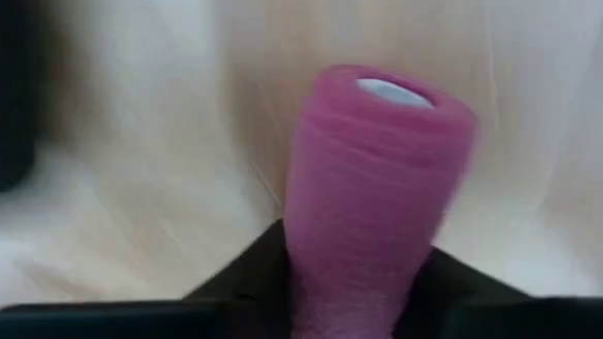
> Which of the two, pixel 167,195 or pixel 325,284, is further from the camera?
Pixel 167,195
> Camera distance of pixel 169,271? Round it.
0.13 meters
> is pixel 579,204 closer than 0.05 meters to the camera
Reply YES or NO.
NO
